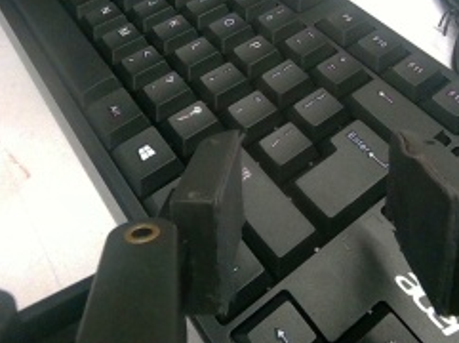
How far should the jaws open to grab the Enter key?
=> 2.1 centimeters
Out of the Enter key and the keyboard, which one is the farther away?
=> The keyboard
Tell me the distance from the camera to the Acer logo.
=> 10.9 centimeters
